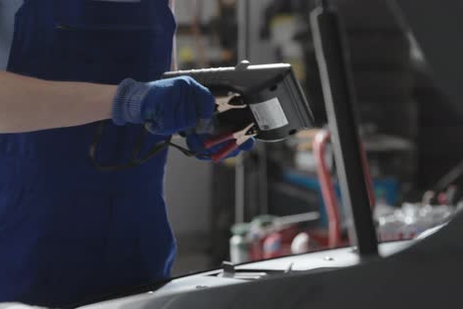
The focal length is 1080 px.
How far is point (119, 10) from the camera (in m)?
1.572
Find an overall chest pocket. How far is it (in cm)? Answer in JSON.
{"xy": [108, 51], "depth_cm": 157.6}
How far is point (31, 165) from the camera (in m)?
1.550
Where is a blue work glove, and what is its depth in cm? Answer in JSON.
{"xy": [162, 104], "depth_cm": 143.9}
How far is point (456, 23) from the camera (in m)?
1.062
